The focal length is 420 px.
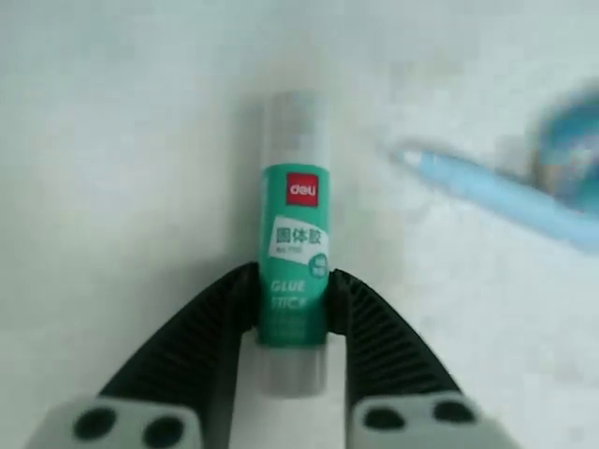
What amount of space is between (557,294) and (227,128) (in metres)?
0.15

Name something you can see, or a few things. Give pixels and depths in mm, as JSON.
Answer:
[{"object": "light blue pen", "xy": [505, 195], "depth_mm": 172}]

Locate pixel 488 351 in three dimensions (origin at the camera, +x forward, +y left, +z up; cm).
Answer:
(17.0, -7.2, -5.1)

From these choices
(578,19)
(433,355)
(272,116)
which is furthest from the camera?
(578,19)

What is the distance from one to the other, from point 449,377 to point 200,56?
150 millimetres

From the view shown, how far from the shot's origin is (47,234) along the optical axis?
0.511 ft

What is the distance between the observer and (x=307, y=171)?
0.14 m

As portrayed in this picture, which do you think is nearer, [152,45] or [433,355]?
[433,355]

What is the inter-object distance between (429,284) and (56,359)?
0.14 m

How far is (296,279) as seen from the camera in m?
0.13

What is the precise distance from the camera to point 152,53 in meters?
0.17

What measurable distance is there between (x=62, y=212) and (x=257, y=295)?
3.31 inches

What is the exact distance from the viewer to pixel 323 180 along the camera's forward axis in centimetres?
14.1

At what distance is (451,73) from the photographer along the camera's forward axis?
0.598ft

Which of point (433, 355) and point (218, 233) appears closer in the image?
point (433, 355)

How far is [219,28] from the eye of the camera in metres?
0.17

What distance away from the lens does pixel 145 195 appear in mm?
162

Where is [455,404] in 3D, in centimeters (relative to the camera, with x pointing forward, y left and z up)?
(8.0, -2.8, -3.4)
